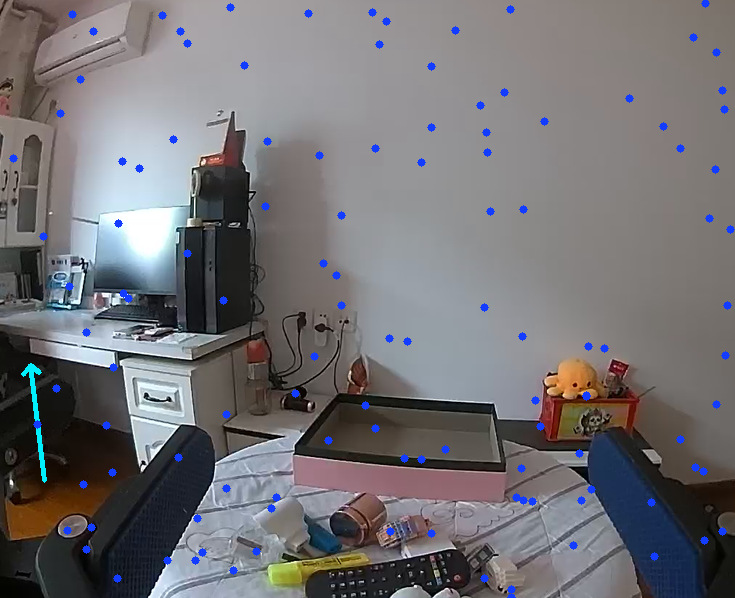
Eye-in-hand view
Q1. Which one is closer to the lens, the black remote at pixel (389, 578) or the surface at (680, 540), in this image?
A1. The surface at (680, 540)

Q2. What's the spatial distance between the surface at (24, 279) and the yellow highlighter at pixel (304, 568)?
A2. 2.56 meters

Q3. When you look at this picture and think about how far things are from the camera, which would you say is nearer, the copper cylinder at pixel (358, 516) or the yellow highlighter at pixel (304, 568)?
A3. The yellow highlighter

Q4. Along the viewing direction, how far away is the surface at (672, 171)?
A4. 1.42 meters

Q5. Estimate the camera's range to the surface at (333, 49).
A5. 1.66 meters

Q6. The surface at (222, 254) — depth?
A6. 1.49 meters

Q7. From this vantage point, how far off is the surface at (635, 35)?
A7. 1.39 meters

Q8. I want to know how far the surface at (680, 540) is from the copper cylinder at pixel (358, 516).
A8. 0.43 meters

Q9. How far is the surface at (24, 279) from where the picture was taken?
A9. 2.03 meters

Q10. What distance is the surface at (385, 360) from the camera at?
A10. 1.70 meters

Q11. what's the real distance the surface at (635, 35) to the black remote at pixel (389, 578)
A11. 2.04 meters

